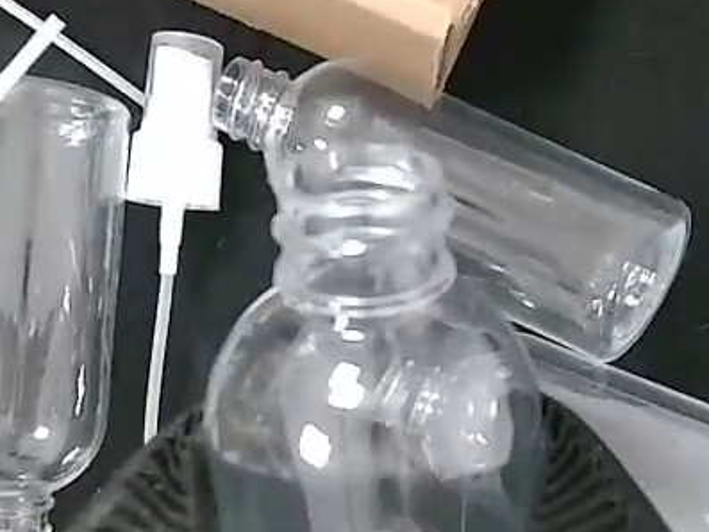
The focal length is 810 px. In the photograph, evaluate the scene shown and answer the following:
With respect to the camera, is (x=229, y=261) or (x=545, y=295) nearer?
(x=545, y=295)

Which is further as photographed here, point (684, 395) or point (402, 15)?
point (684, 395)

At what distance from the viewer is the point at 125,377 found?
0.211 metres

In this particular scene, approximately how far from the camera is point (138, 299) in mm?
212

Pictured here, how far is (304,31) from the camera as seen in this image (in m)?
0.196

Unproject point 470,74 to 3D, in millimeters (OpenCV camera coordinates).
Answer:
(30, -49, 210)

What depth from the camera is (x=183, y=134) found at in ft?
0.659

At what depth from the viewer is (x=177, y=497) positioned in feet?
0.364

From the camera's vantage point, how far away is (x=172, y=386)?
0.210m

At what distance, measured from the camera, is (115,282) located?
0.199 m

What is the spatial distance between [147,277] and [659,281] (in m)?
0.125

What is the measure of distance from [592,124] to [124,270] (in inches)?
4.94

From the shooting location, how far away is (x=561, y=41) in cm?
20.9

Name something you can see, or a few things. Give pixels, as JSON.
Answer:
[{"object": "clear bottle", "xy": [367, 411]}]

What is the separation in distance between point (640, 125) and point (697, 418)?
76 mm

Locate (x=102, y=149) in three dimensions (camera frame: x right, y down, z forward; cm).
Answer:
(-6.0, -2.8, 19.8)

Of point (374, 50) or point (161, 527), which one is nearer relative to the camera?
point (161, 527)

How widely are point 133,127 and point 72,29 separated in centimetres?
3.0
